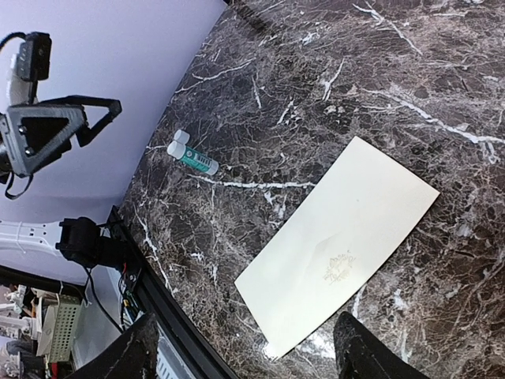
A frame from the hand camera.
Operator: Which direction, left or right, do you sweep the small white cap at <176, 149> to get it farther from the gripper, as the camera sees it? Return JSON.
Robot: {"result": "left"}
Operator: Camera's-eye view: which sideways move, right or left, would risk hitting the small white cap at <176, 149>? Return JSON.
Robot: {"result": "left"}
